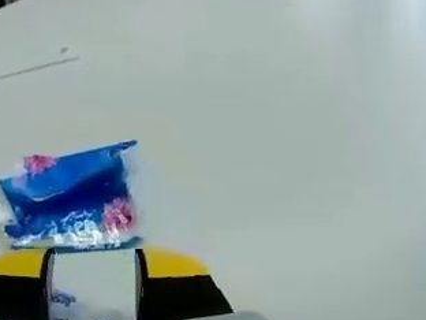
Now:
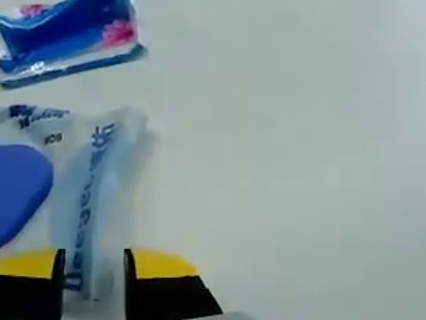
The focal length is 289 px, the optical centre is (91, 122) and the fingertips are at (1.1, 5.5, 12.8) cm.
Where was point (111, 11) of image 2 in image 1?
[112, 187]
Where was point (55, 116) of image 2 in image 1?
[62, 303]
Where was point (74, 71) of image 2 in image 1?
[80, 251]
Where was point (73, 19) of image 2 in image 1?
[76, 195]
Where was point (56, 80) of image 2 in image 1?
[62, 255]
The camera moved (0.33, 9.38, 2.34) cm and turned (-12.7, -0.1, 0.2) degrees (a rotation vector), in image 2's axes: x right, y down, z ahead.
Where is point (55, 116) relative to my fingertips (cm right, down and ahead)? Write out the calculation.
In image 1: (62, 303)
Lens distortion: too large to triangulate
Depth ~ 18.5 cm
Right of the camera = (x - centre x) * depth / focal length = (55 - 91) * 18.5 / 289 = -2.3 cm
Down from the camera = (y - centre y) * depth / focal length = (116 - 122) * 18.5 / 289 = -0.4 cm
Offset = (right, down, depth) - fingertips = (-2.3, -0.4, 18.5) - (1.1, 5.5, 12.8) = (-3.4, -5.9, 5.7) cm
Between the fingers? no
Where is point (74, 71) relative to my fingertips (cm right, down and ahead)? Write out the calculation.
In image 1: (80, 251)
Lens distortion: too large to triangulate
Depth ~ 22.0 cm
Right of the camera = (x - centre x) * depth / focal length = (74 - 91) * 22.0 / 289 = -1.3 cm
Down from the camera = (y - centre y) * depth / focal length = (71 - 122) * 22.0 / 289 = -3.9 cm
Offset = (right, down, depth) - fingertips = (-1.3, -3.9, 22.0) - (1.1, 5.5, 12.8) = (-2.4, -9.4, 9.2) cm
Between the fingers? no
